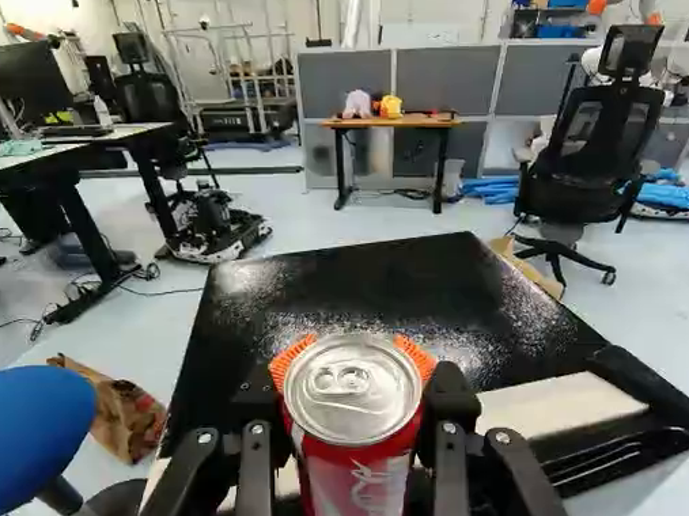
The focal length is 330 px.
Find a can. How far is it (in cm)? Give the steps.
Position in the image: (352, 387)
Edge pixels: (292, 437), (412, 450)
Size in pixels = sqrt((412 - 292)^2 + (450 - 437)^2) = 121 px
Real size: about 4.6 cm
Depth = focal length * real size / size in pixels = 330 * 4.6 / 121 = 12.5 cm
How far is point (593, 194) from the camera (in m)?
1.616
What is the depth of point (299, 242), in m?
2.360
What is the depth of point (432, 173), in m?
2.955
